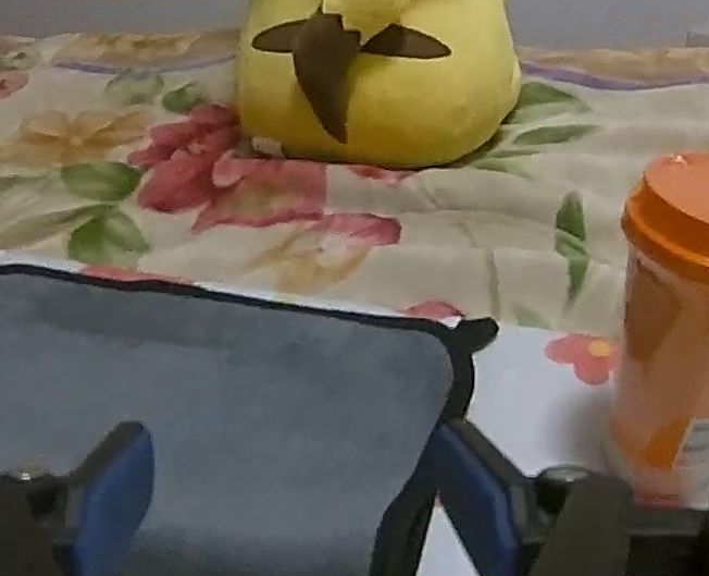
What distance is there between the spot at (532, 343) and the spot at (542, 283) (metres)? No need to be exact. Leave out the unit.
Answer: 0.08
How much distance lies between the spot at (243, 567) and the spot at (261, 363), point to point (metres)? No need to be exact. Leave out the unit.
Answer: 0.13
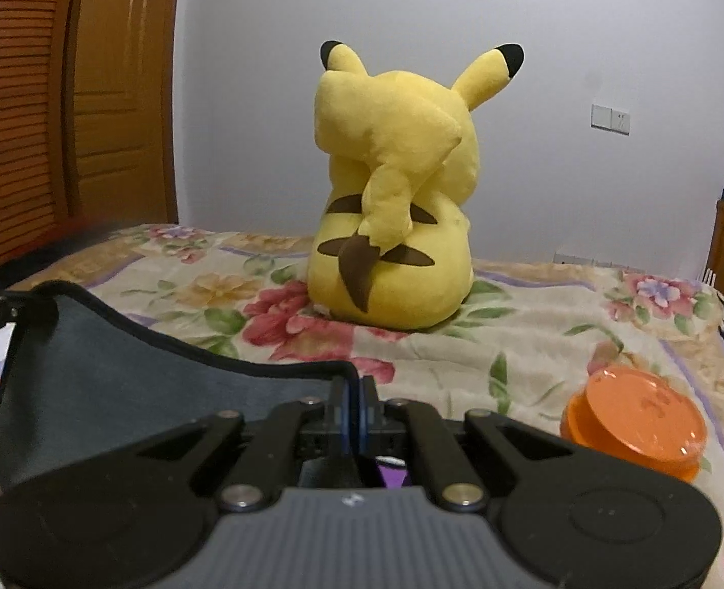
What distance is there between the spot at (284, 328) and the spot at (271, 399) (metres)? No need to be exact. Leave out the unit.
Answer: 0.33
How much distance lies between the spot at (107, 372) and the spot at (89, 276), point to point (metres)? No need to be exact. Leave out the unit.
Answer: 0.54
